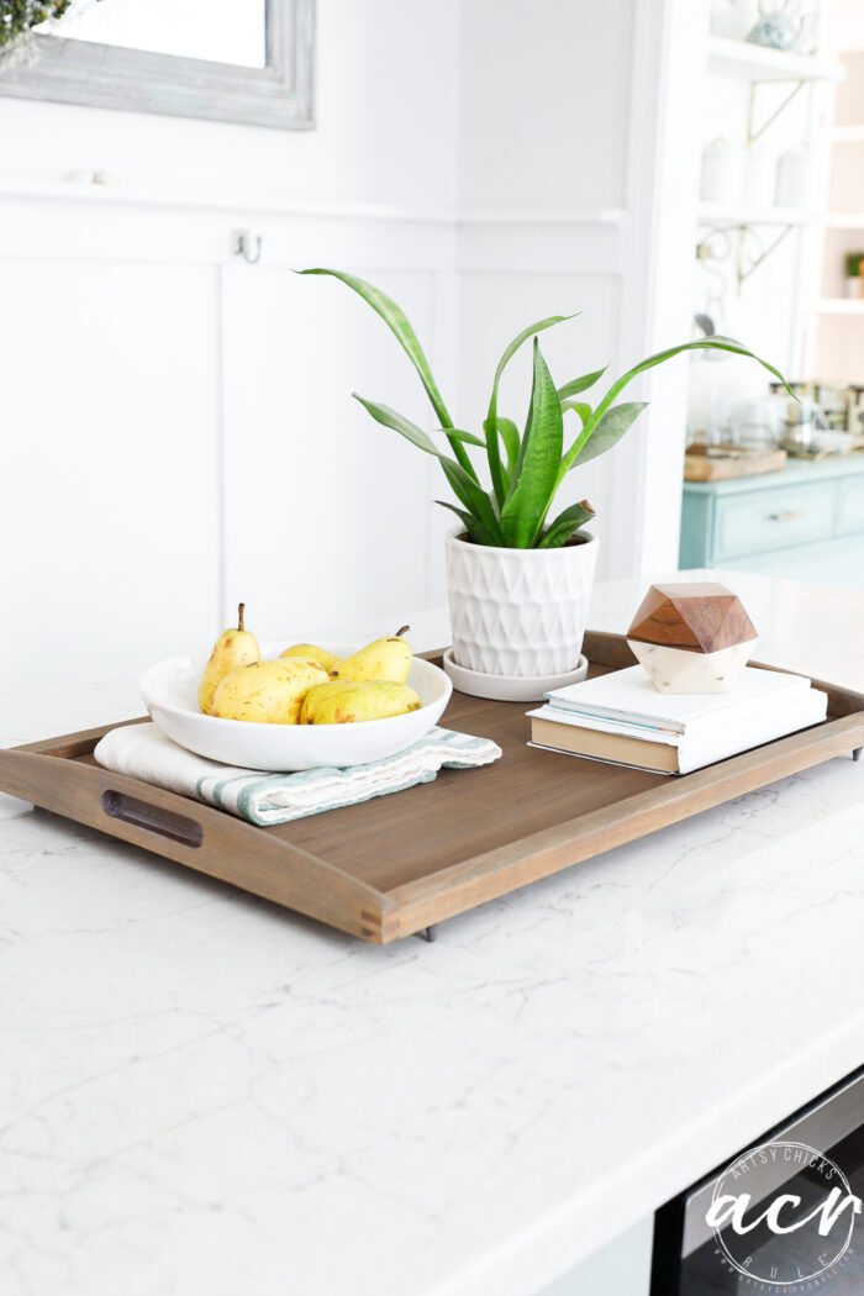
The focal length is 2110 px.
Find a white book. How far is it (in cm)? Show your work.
Location: (677, 744)
Edges: (531, 744), (823, 718)
Span in the image = sqrt((823 - 531)^2 + (744 - 718)^2) = 293 px
Physical span ≈ 22.2 cm
Distance from the camera = focal length * physical span / span in the image = 2110 * 22.2 / 293 = 159.9 cm
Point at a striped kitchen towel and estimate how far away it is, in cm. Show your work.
Location: (284, 789)
Edges: (105, 767), (498, 754)
Span in the image = sqrt((498 - 105)^2 + (767 - 754)^2) = 393 px
Physical span ≈ 27.5 cm
Distance from the camera = focal length * physical span / span in the image = 2110 * 27.5 / 393 = 147.6 cm
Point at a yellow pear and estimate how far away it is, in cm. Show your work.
Location: (357, 701)
Edges: (304, 706), (416, 696)
Span in the image = sqrt((416 - 304)^2 + (706 - 696)^2) = 112 px
Physical span ≈ 8.0 cm
Distance from the camera = focal length * physical span / span in the image = 2110 * 8.0 / 112 = 150.7 cm
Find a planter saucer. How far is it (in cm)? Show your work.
Location: (509, 681)
Edges: (451, 679), (578, 683)
Span in the image = sqrt((578 - 451)^2 + (683 - 679)^2) = 127 px
Physical span ≈ 10.7 cm
Distance from the camera = focal length * physical span / span in the image = 2110 * 10.7 / 127 = 177.8 cm
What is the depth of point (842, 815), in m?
1.584
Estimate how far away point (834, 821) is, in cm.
157.1
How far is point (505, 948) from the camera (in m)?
1.356
